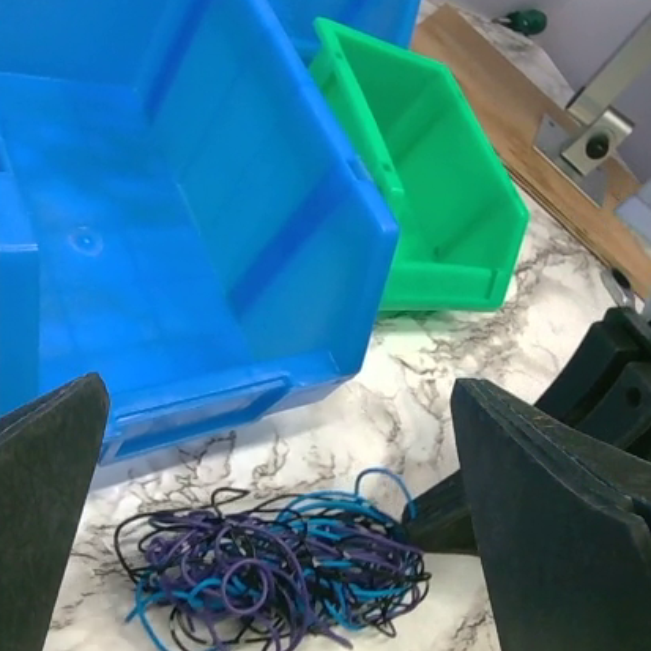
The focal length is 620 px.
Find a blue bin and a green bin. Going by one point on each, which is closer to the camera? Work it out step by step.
Blue bin: pixel (155, 212), depth ≈ 32.9 cm
Green bin: pixel (404, 112), depth ≈ 46.6 cm
Comparison: 32.9 < 46.6
Closer: blue bin
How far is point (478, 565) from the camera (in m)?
0.327
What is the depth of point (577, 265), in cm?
57.8
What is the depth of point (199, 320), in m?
0.308
